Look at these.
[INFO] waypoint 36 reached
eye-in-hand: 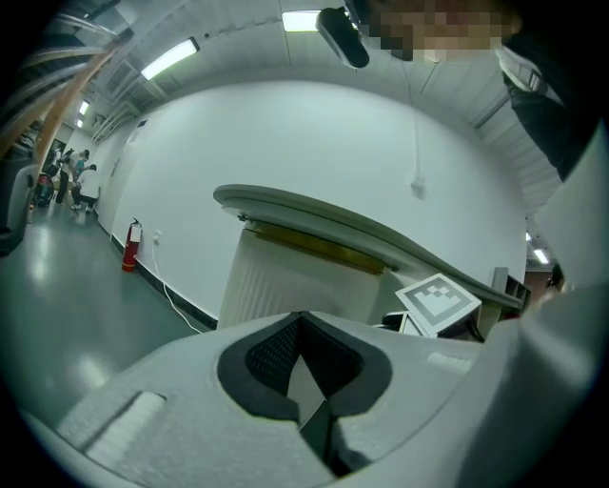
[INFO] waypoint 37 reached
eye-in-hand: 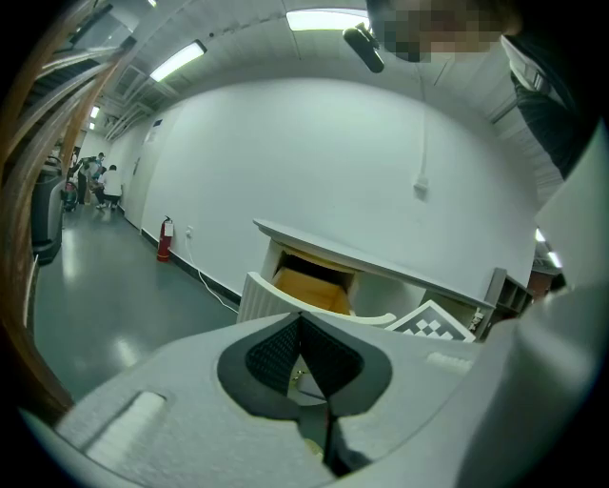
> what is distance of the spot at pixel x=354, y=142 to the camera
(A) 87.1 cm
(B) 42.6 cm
A
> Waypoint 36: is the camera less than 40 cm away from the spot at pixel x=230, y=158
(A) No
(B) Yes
A
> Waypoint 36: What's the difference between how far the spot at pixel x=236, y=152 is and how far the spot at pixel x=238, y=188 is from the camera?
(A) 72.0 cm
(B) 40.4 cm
A
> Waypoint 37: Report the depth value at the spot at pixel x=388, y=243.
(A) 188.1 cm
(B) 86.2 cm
B
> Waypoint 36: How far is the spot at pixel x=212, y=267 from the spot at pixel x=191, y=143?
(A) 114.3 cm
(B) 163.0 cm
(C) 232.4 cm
A
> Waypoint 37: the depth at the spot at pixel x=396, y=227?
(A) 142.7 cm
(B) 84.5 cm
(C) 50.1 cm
B
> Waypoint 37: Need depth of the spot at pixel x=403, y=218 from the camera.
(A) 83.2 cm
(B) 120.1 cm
A
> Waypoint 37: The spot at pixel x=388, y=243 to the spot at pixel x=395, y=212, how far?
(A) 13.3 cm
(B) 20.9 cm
B
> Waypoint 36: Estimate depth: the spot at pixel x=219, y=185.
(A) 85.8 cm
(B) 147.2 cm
A
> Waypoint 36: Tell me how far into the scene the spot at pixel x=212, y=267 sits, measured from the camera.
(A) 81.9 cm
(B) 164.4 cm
A
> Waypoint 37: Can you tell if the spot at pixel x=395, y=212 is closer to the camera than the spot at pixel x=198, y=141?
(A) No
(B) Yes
B
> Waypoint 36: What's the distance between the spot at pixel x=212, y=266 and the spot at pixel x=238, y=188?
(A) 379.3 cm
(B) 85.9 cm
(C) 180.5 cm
B
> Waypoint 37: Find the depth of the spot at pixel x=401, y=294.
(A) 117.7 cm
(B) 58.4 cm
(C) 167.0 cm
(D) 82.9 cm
D
